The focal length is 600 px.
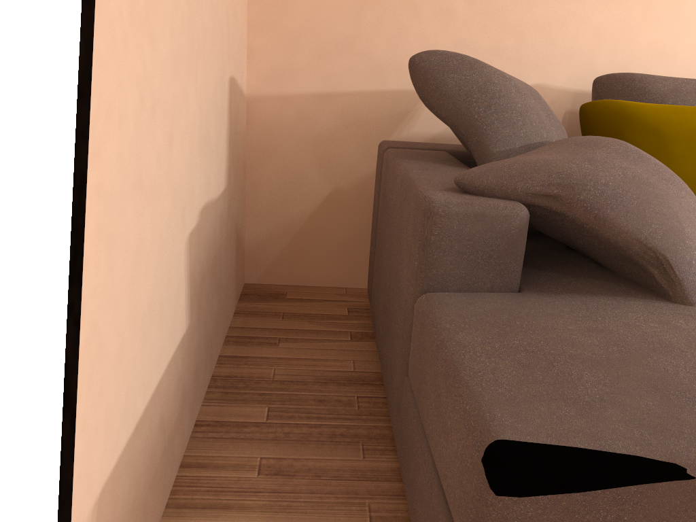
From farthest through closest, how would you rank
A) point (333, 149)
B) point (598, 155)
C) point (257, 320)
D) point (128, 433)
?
point (333, 149) > point (257, 320) > point (598, 155) > point (128, 433)

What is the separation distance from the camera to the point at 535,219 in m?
1.56

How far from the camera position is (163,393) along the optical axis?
54.7 inches

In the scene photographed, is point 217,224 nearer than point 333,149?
Yes

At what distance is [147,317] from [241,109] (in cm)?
152

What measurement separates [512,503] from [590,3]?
8.01ft

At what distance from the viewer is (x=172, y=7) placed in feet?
4.29

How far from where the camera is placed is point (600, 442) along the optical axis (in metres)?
0.87

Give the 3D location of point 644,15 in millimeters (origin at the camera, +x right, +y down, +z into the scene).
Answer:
(1305, -1080, 2658)

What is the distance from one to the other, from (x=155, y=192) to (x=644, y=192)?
1.13 meters

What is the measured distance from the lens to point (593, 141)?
172 cm

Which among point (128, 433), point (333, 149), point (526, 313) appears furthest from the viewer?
point (333, 149)

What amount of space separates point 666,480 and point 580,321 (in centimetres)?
35

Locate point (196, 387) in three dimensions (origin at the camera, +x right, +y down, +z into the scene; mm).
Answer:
(-453, 378, 1806)

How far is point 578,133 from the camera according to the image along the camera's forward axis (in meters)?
2.81

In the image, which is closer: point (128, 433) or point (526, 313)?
point (128, 433)

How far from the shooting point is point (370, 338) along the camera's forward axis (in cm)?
244

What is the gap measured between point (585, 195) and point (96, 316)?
1078 mm

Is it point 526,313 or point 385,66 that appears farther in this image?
point 385,66

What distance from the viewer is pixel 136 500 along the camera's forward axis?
1202 millimetres

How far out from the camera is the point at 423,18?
262cm

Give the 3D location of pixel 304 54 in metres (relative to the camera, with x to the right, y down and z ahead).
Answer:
(-0.19, -0.91, 2.65)

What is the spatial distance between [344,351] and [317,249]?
0.74 metres
